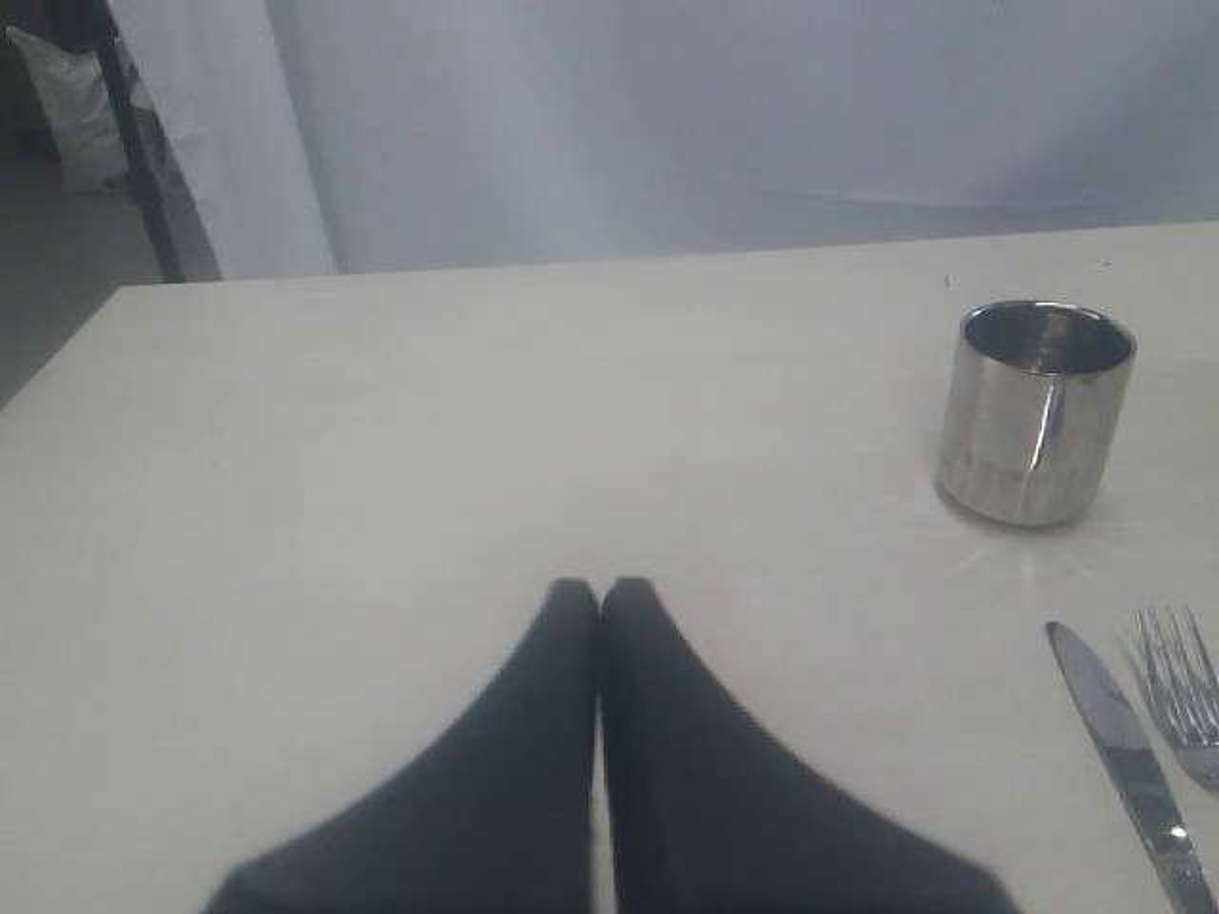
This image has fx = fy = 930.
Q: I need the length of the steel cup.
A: Approx. 10.0 centimetres
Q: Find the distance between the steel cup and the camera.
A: Approx. 37.6 centimetres
